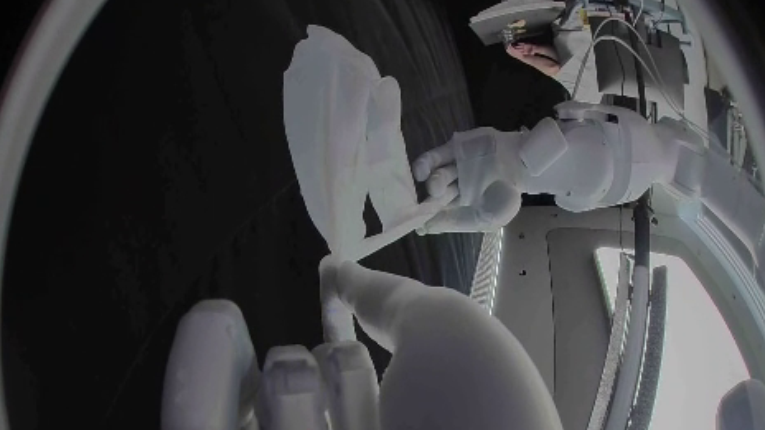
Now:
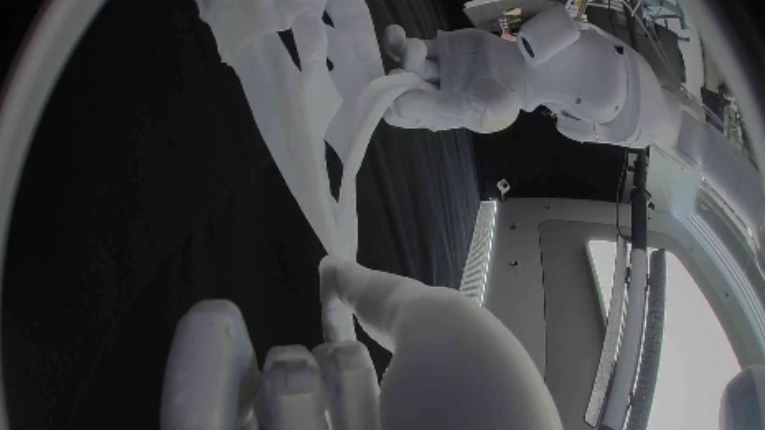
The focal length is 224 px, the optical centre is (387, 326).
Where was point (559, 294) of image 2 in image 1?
[567, 303]
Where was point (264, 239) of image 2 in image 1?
[285, 261]
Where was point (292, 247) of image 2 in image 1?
[311, 268]
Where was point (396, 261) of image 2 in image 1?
[408, 275]
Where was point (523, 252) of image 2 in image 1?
[531, 261]
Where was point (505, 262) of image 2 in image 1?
[514, 273]
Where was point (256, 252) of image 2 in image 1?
[277, 274]
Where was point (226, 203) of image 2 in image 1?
[249, 227]
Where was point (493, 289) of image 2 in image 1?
[502, 300]
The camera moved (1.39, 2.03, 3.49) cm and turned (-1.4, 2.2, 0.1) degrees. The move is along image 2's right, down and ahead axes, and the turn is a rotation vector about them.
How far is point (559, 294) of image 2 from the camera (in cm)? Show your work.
In image 1: (567, 303)
Lens distortion: too large to triangulate
Depth ≈ 159.2 cm
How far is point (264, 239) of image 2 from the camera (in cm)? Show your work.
In image 1: (285, 261)
Lens distortion: too large to triangulate
Depth ≈ 44.2 cm
